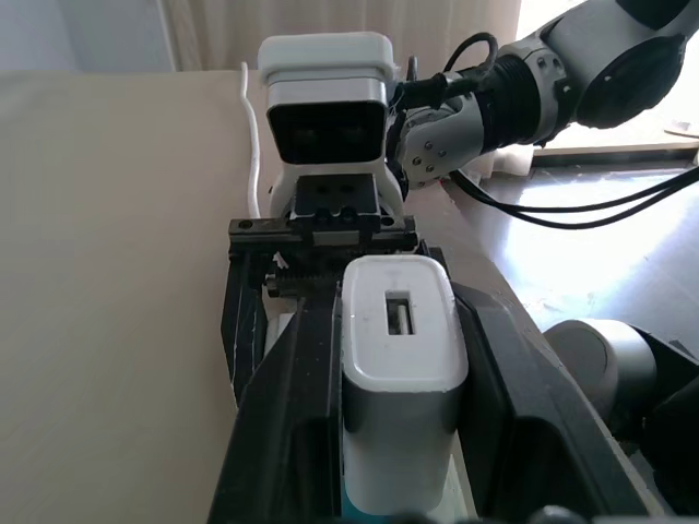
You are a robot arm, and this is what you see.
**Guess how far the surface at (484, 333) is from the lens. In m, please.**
0.075

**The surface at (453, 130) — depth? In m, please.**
0.257

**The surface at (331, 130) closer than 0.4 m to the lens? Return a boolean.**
True

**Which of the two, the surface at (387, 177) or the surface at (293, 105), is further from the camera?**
surface at (387, 177)

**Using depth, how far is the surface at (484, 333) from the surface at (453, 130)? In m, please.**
0.207

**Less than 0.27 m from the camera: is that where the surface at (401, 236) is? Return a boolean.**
True

